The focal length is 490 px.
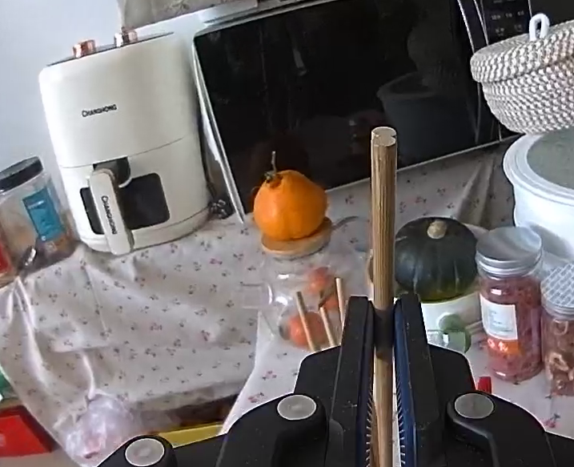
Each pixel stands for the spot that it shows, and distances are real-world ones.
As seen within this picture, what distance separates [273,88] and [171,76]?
0.175 metres

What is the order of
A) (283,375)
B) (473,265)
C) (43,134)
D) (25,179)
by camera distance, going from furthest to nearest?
(43,134) → (25,179) → (283,375) → (473,265)

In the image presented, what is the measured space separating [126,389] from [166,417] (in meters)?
0.083

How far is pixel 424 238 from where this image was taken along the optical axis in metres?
0.506

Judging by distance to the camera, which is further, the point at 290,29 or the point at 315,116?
the point at 315,116

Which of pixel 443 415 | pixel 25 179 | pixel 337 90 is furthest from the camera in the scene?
pixel 25 179

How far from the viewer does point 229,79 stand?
57.4cm

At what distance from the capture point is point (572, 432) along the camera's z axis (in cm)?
35.3

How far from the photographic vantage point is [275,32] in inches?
21.78

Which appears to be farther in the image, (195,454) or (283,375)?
(283,375)

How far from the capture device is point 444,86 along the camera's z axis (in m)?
0.608

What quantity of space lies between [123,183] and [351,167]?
1.040ft

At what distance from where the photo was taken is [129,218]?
0.688 m

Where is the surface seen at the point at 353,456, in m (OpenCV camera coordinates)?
(0.009, 0.034, 0.069)

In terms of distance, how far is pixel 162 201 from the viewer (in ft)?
2.281

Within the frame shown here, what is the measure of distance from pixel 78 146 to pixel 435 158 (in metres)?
0.501

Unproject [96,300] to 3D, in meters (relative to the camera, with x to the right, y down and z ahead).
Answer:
(-0.294, 0.105, 0.714)

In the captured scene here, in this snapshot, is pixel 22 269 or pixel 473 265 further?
pixel 22 269

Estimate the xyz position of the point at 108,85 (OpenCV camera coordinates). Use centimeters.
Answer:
(-24.8, -19.0, 61.7)

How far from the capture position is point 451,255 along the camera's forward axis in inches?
19.21

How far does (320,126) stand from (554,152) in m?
0.293

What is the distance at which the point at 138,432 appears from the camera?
70.6cm

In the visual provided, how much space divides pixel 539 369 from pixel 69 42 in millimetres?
920
